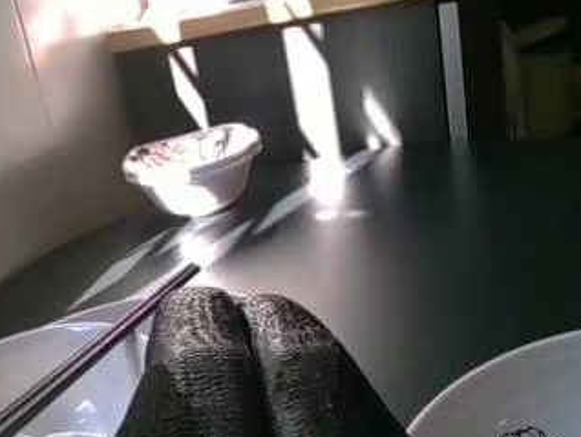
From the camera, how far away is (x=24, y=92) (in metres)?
0.701

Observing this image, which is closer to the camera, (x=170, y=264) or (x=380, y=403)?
(x=380, y=403)

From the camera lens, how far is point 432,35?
2.572ft

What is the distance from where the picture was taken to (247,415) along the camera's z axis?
0.068 m

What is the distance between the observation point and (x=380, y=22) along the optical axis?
790mm

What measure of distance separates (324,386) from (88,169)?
2.476 ft

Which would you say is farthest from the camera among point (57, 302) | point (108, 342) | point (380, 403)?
point (57, 302)

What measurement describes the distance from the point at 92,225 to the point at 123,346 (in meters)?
0.447

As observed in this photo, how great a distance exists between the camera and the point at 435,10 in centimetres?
77.4

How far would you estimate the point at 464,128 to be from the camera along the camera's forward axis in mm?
802

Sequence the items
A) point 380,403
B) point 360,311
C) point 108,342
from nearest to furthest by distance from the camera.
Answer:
point 380,403, point 108,342, point 360,311

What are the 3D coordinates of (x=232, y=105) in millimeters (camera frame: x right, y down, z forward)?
(-67, -129, 844)

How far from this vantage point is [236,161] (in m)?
0.683

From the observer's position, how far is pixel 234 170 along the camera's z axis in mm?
687

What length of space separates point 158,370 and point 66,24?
77.0 cm

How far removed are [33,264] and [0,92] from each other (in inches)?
6.46

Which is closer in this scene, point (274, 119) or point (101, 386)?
point (101, 386)

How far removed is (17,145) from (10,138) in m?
0.013

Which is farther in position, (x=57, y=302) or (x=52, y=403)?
(x=57, y=302)

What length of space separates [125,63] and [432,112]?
0.347m

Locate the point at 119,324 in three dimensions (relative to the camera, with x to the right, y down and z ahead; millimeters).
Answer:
(-85, 53, 361)

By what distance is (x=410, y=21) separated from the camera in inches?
30.86

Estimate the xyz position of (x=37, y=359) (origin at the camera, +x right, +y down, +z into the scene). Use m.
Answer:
(-0.131, 0.073, 0.370)
